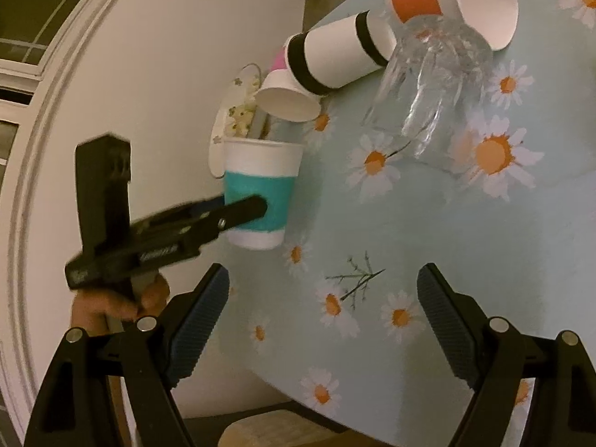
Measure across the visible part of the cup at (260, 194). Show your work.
Real span ≈ 5.6 cm
Endpoints: (224, 191), (290, 198)
Apparent span = √((290 - 224)² + (198 - 191)²) = 66 px
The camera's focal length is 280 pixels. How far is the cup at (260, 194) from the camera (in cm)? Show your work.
Depth = focal length · real span / apparent span = 280 · 5.6 / 66 = 23.8 cm
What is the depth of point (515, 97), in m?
0.15
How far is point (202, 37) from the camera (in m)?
0.82
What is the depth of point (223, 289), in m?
0.11
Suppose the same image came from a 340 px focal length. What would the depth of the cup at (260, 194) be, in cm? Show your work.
Depth = focal length · real span / apparent span = 340 · 5.6 / 66 = 28.8 cm
